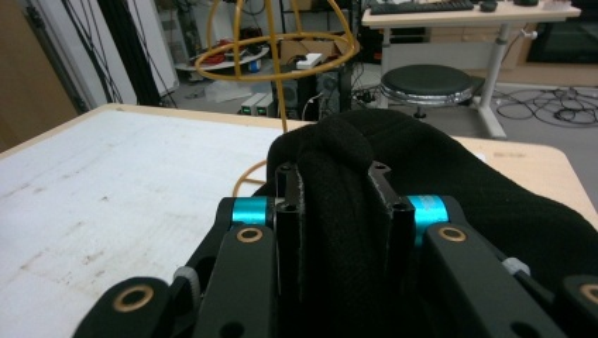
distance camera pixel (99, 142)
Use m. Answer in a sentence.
Pixel (99, 142) sits 0.580 m from the camera.

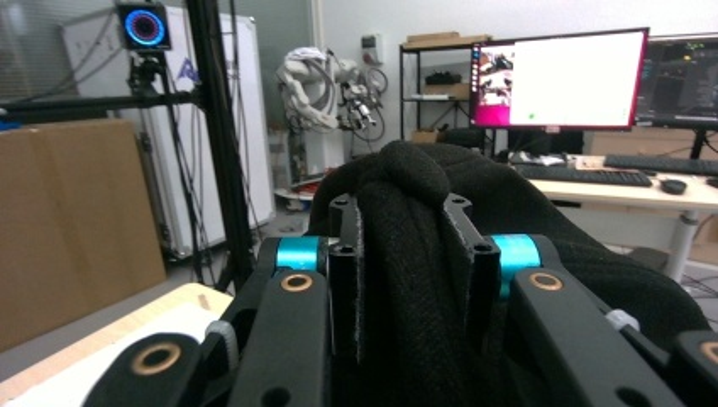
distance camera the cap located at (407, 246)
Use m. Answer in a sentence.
The cap located at (407, 246) sits 0.097 m from the camera.

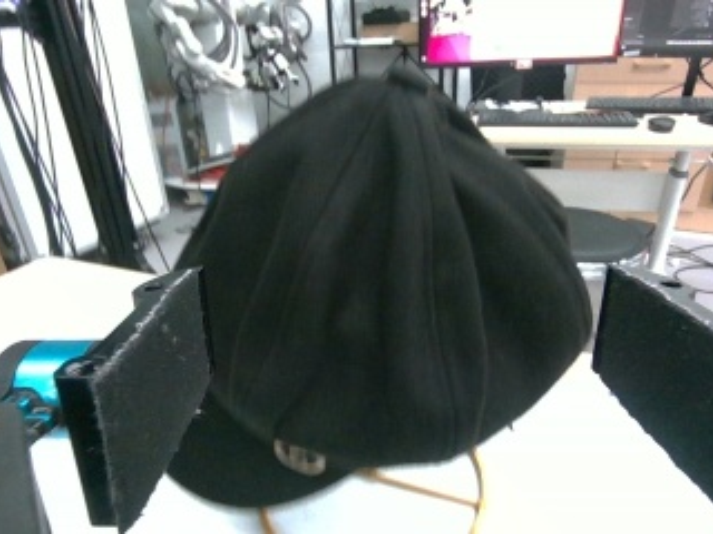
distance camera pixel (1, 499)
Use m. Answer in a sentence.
Pixel (1, 499) sits 0.047 m from the camera.

